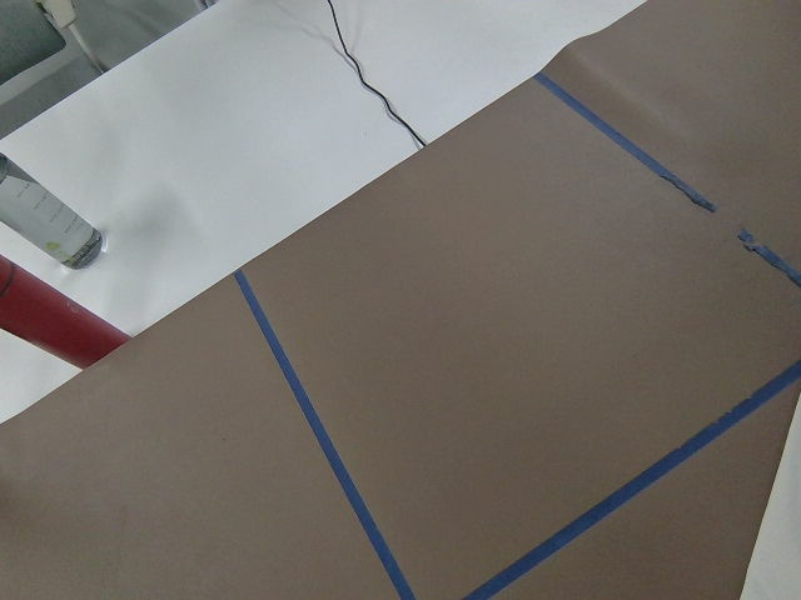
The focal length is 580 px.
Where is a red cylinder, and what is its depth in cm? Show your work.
Location: (38, 313)
Opposite edges: (35, 344), (65, 296)
Span in pixels = √((65 − 35)² + (344 − 296)²) = 57 px
Real span ≈ 5.9 cm
Distance from the camera = focal length × real span ÷ span in pixels = 580 × 5.9 ÷ 57 = 60.0 cm
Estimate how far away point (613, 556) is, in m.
0.417
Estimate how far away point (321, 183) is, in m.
0.806
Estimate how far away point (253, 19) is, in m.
1.035
